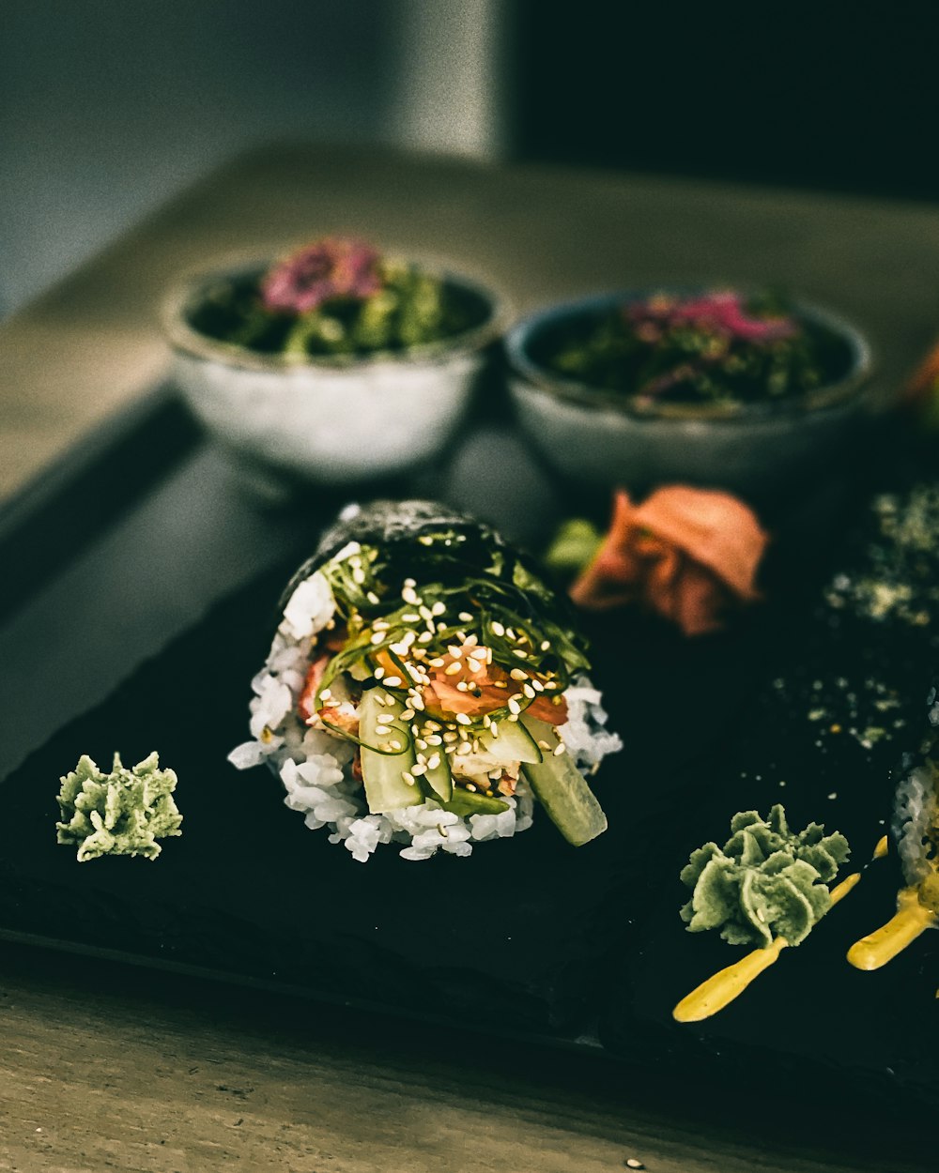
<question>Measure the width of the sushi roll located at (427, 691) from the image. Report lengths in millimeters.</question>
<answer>71 mm</answer>
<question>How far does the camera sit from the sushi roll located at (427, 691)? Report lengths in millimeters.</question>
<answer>442 mm</answer>
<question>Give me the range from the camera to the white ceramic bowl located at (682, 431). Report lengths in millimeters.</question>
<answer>553 mm</answer>
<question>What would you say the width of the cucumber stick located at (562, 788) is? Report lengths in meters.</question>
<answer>0.010 m</answer>
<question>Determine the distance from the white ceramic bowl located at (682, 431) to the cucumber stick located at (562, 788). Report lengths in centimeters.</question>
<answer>14.1 cm</answer>
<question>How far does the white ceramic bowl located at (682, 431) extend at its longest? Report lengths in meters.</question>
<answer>0.090 m</answer>
